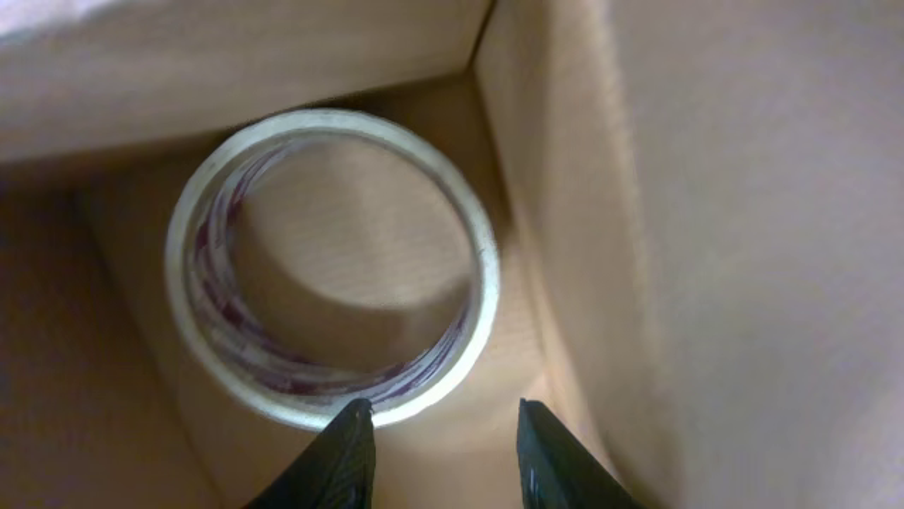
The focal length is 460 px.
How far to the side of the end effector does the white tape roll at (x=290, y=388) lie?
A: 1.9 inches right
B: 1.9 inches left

B

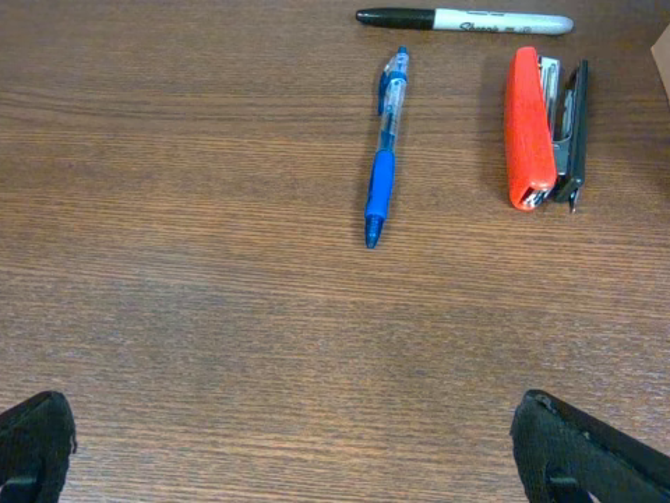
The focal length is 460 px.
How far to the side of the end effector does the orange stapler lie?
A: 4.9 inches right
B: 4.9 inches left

A

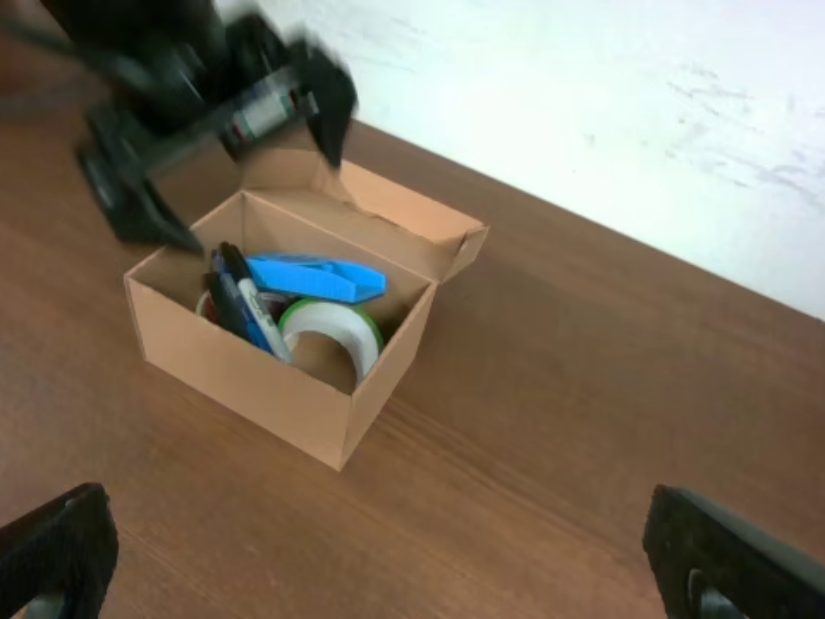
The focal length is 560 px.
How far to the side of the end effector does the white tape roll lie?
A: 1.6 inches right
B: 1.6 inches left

B

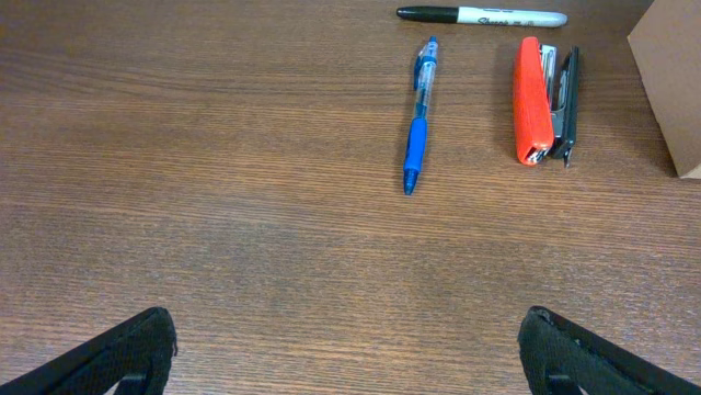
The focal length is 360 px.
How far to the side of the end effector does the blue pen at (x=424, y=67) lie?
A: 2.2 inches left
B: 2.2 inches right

B

